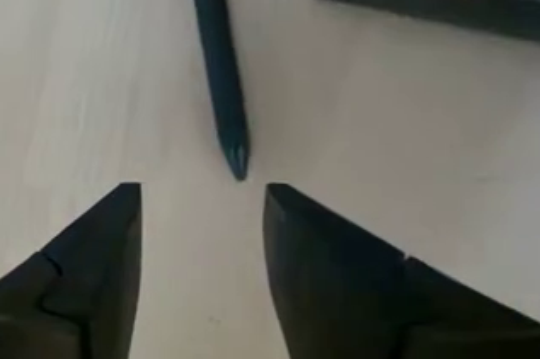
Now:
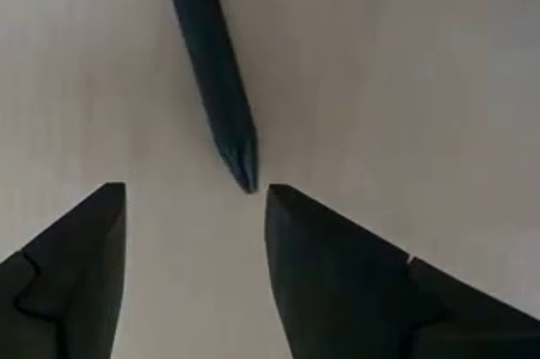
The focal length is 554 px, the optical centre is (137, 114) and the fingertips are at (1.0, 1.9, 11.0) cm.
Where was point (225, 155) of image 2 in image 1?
[227, 150]
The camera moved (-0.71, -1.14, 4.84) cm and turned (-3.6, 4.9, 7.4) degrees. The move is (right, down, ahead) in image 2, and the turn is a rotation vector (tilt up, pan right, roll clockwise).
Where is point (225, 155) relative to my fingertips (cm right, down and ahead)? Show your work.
Match in image 1: (227, 150)
Lens distortion: small
With the camera's turn undone = (227, 150) rotated by (3.6, -4.9, -7.4) degrees = (181, 106)
Disparity in y = 106 − 155 = -49 px
Pixels from centre = 106 − 114 = -8 px
Depth = (focal length × move down − pixels from centre × move ahead) / disparity = (554 × (-1.14) − (-8) × 4.84) / (-49) = (-631.56 − (-38.72)) / (-49) = -592.84 / (-49) = 12.1 cm
Right of the camera = (x − centre x) × depth / focal length = (225 − 137) × 12.1 / 554 = 1.9 cm
Down from the camera = (y − centre y) × depth / focal length = (155 − 114) × 12.1 / 554 = 0.9 cm
From the fingertips = (right, down, depth) − fingertips = (1.9, 0.9, 12.1) − (1.0, 1.9, 11.0) = (0.9, -1.0, 1.1) cm
Between the fingers? maybe
